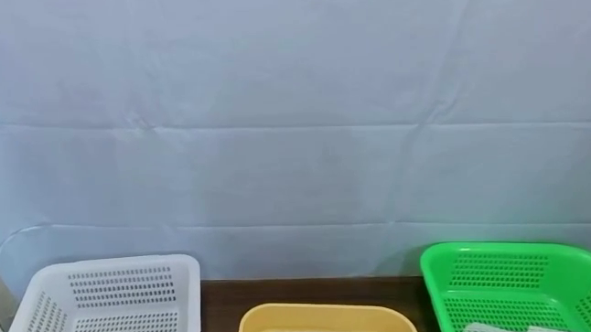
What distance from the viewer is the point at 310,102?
554 millimetres

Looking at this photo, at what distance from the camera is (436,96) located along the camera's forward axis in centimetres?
56.8

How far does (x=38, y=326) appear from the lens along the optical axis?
1.926 ft

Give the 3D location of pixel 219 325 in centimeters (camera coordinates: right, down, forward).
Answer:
(-12.0, 28.5, 66.6)

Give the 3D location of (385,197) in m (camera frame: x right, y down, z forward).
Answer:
(0.130, 0.053, 0.676)

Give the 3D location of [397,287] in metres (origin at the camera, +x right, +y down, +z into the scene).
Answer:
(0.173, 0.231, 0.763)

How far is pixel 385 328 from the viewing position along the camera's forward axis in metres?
0.637

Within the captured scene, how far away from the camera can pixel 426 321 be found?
0.701 meters

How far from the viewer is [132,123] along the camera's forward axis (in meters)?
0.550

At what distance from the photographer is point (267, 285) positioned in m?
0.737

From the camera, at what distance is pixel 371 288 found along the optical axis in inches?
29.81

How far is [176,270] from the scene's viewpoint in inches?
26.91
